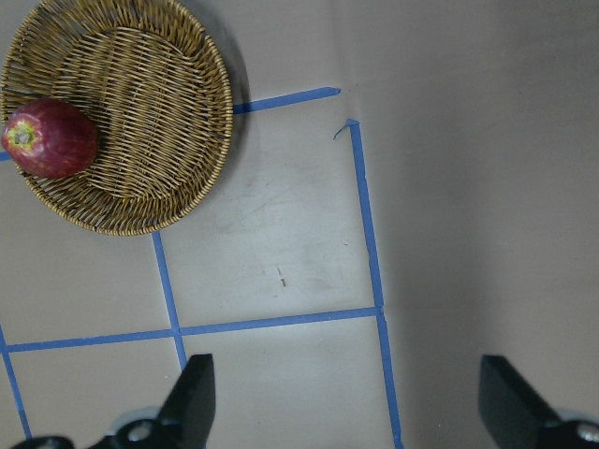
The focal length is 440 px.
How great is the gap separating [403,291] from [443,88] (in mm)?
210

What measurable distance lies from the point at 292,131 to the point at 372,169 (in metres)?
0.092

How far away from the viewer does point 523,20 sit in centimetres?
40.1

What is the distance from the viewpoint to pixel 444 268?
45.7cm

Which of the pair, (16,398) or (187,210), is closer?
(187,210)

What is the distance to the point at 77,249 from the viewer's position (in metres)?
0.512

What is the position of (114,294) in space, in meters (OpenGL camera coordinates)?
(-0.229, -0.082, -0.517)

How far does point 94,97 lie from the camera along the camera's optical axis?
0.469m

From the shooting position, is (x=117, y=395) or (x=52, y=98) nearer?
(x=52, y=98)

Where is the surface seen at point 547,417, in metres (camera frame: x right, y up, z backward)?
(0.058, -0.046, -0.104)

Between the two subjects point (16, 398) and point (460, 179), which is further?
point (16, 398)

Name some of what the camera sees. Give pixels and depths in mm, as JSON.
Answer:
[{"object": "basket", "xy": [160, 112], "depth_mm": 462}]

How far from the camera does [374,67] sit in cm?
42.8

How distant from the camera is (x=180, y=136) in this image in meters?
0.463

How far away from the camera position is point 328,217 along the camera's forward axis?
1.522ft

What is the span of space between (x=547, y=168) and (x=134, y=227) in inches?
16.57

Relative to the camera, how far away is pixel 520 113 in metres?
0.418

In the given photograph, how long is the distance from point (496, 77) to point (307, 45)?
184mm
